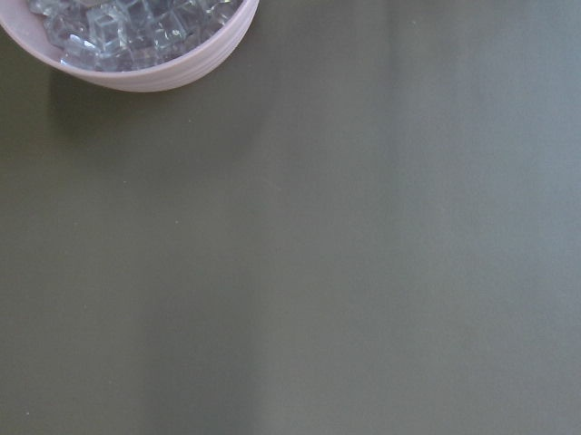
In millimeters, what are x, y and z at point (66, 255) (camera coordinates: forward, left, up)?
(343, 184, -32)

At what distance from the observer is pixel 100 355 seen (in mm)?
334

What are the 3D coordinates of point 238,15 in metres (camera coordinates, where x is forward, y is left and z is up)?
(0.281, 0.036, 0.134)

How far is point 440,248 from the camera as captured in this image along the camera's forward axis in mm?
332

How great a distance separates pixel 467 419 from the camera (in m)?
0.319

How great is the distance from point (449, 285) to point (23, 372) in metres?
0.346

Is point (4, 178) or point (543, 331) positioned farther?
point (4, 178)

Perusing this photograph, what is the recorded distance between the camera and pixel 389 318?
0.329 m

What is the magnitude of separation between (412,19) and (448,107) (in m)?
0.081

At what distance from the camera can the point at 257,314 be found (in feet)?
1.092

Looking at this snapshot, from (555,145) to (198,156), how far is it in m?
0.289

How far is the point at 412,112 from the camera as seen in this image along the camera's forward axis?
344 mm

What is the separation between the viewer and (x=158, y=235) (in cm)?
34.2

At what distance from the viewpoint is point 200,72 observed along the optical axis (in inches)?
12.24

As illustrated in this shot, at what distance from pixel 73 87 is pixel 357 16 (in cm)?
24.7

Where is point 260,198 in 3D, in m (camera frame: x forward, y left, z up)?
(0.342, 0.026, 0.015)

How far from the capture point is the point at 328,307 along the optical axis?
1.087 feet

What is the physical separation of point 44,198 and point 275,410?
0.254m

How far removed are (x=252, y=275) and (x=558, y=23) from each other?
0.328 metres

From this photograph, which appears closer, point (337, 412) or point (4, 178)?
point (337, 412)
